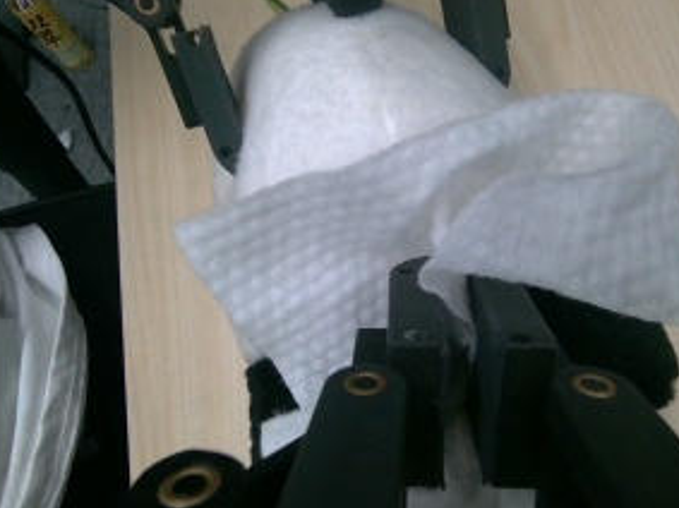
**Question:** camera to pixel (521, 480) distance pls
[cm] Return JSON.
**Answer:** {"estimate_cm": 7.4}

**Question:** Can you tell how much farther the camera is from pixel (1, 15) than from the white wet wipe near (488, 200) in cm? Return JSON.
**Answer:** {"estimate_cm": 113.5}

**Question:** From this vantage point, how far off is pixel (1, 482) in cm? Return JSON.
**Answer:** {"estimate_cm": 29.2}

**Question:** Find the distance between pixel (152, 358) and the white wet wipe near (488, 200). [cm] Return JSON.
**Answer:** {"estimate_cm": 20.7}

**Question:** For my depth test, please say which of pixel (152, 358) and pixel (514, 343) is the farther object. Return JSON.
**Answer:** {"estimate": "pixel (152, 358)"}

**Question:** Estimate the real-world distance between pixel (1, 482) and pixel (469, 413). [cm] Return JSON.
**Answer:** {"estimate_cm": 30.1}

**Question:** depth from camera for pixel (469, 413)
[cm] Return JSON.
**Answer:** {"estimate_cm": 8.7}

